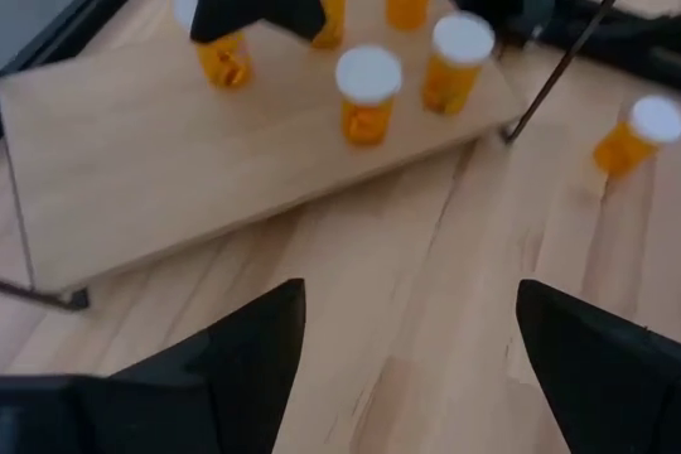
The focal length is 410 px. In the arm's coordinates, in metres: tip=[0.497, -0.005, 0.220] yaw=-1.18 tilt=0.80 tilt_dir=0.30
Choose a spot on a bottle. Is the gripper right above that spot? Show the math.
Bottle: pixel (651, 128)
Going straight down, the gripper lands at: (369, 382)
Offset right in the picture ≈ 0.232 m
Offset up in the picture ≈ 0.194 m
Picture right, in the arm's axes = (cos(yaw), sin(yaw)) = (cos(-1.18), sin(-1.18)) = (0.381, -0.925)
Picture up, in the arm's axes = (-sin(yaw), cos(yaw)) = (0.925, 0.381)
Move = offset right × picture right + offset up × picture up = 0.232 × (0.381, -0.925) + 0.194 × (0.925, 0.381) = (0.268, -0.141) m
New position = tip + move = (0.497, -0.005) + (0.268, -0.141) = (0.765, -0.146) m
Distance to move = √(0.268² + (-0.141)²) = 0.303 m
Lined up (within 0.02 m)? 0.303 ≥ 0.02, so no
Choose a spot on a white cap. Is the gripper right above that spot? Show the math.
White cap: pixel (368, 67)
Going straight down, the gripper lands at: (369, 382)
Offset right in the picture ≈ -0.010 m
Offset up in the picture ≈ 0.191 m
Picture right, in the arm's axes = (cos(yaw), sin(yaw)) = (cos(-1.18), sin(-1.18)) = (0.381, -0.925)
Picture up, in the arm's axes = (-sin(yaw), cos(yaw)) = (0.925, 0.381)
Move = offset right × picture right + offset up × picture up = -0.010 × (0.381, -0.925) + 0.191 × (0.925, 0.381) = (0.173, 0.082) m
New position = tip + move = (0.497, -0.005) + (0.173, 0.082) = (0.670, 0.077) m
Distance to move = √(0.173² + 0.082²) = 0.191 m
Lined up (within 0.02 m)? 0.191 ≥ 0.02, so no
